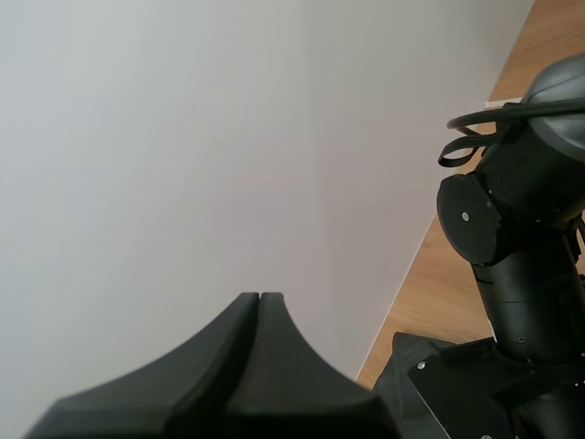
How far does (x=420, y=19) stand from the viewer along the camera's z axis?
1.755ft

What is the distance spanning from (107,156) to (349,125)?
1.024ft

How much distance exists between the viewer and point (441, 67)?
569 millimetres

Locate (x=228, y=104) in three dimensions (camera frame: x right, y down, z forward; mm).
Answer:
(-83, -134, 421)

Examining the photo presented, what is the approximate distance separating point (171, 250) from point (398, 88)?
0.400 metres

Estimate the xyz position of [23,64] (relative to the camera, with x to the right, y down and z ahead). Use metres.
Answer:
(-0.253, -0.140, 0.323)

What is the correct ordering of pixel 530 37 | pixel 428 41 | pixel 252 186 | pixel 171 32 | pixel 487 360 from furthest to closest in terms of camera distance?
pixel 530 37, pixel 428 41, pixel 252 186, pixel 171 32, pixel 487 360

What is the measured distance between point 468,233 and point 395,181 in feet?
1.160

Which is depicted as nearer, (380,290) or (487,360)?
(487,360)

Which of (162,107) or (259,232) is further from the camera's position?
(259,232)

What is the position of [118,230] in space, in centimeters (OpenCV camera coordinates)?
(-19.7, 1.5, 38.6)

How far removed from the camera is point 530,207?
190mm

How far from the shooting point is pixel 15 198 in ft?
1.104

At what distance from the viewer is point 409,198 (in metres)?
0.582

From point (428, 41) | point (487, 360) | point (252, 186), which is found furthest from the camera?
point (428, 41)

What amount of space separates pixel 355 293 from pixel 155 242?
0.311m

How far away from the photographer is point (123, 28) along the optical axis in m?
0.356

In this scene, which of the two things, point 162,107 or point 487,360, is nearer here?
point 487,360

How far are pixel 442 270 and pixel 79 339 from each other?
0.495 m

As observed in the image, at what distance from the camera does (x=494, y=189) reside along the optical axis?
0.654ft

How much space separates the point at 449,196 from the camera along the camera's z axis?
0.228 metres

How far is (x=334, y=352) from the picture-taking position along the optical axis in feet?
1.846

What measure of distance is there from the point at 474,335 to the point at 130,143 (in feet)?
1.586
